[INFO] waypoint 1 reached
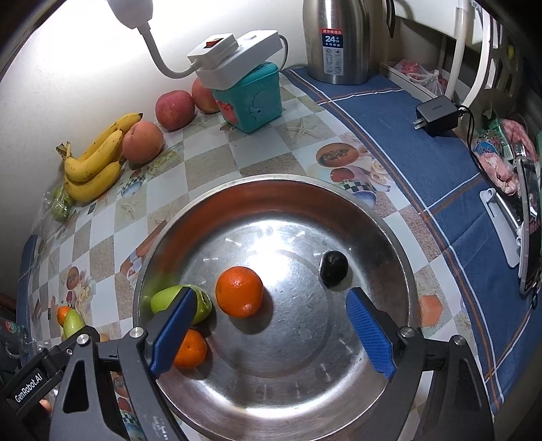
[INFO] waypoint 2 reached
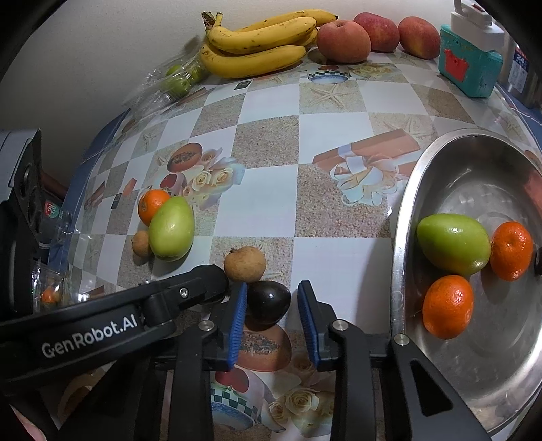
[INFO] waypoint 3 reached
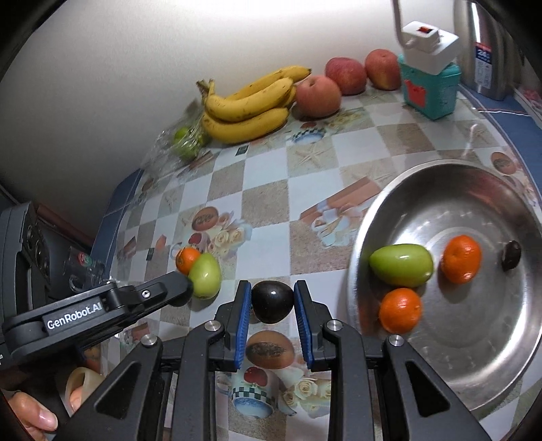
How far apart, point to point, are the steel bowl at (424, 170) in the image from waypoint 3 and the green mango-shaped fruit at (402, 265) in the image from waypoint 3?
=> 99 mm
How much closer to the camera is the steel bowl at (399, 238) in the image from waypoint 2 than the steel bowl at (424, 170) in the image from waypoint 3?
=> 62 mm
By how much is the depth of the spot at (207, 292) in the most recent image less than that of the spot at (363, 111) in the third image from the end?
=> 45 mm
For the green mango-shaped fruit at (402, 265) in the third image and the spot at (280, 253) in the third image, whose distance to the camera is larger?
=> the spot at (280, 253) in the third image
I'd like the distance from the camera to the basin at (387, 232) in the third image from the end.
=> 145 mm
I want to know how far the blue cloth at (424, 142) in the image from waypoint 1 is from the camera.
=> 217 mm
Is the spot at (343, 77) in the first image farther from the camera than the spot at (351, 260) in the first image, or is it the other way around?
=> the spot at (343, 77) in the first image
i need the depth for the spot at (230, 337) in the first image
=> 163 mm
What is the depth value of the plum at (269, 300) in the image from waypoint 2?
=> 118 mm
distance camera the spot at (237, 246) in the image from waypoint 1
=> 199 mm
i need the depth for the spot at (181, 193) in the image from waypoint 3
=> 359 mm
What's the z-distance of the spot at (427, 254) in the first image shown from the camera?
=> 159 mm
